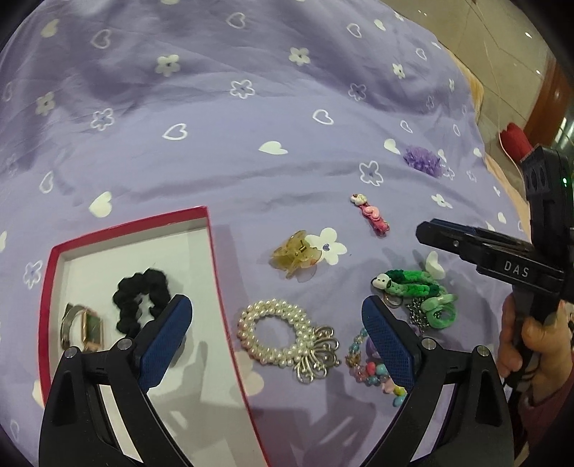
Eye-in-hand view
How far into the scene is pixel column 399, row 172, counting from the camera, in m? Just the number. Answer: 0.297
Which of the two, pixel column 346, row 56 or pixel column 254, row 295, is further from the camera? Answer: pixel column 346, row 56
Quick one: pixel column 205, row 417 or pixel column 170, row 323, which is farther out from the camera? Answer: pixel column 205, row 417
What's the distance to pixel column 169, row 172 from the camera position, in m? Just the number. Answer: 0.243
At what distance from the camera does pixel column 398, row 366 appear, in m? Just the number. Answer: 0.067
